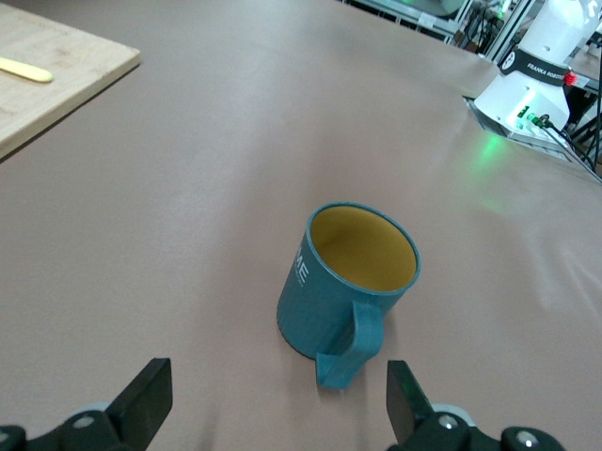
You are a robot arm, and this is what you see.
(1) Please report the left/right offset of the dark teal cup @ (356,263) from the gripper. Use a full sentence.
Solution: The left/right displacement of the dark teal cup relative to the tool tip is 5 centimetres right.
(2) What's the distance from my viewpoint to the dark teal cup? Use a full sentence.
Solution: The dark teal cup appears at a camera distance of 29 centimetres.
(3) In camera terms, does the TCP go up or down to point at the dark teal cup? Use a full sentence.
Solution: For the fingers to point right at the dark teal cup, the wrist-cam view says move up.
